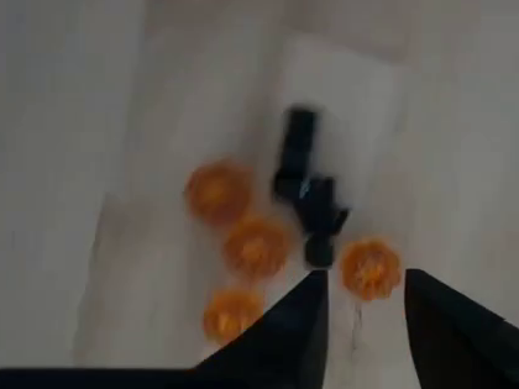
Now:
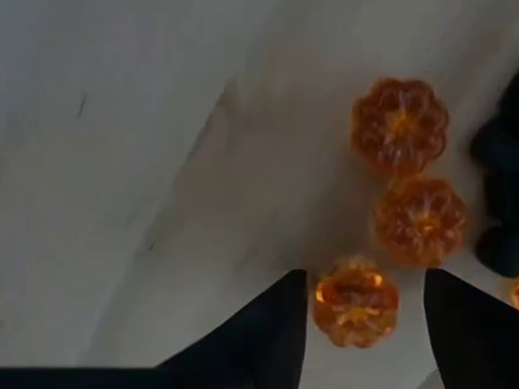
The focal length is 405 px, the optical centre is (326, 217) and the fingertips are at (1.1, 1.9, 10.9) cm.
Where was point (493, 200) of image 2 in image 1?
[302, 221]
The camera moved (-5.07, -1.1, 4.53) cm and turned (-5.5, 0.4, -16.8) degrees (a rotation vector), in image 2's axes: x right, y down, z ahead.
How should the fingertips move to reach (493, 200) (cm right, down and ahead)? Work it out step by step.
Match in image 1: (302, 221)
Lens distortion: small
Without the rotation = (302, 221) rotated by (5.5, -0.4, 16.8) degrees = (305, 175)
Parallax in x = 305 - 493 = -188 px
Pixels from centre = 305 - 326 = -21 px
Depth = (focal length · move right - pixels from centre · move ahead) / parallax = (405 · (-5.07) - (-21) · 4.53) / (-188) = (-2053.35 - (-95.13)) / (-188) = -1958.22 / (-188) = 10.4 cm
Right of the camera = (x - centre x) · depth / focal length = (493 - 326) · 10.4 / 405 = 4.3 cm
Down from the camera = (y - centre y) · depth / focal length = (200 - 217) · 10.4 / 405 = -0.4 cm
Offset = (right, down, depth) - fingertips = (4.3, -0.4, 10.4) - (1.1, 1.9, 10.9) = (3.2, -2.3, -0.5) cm
Between the fingers? no
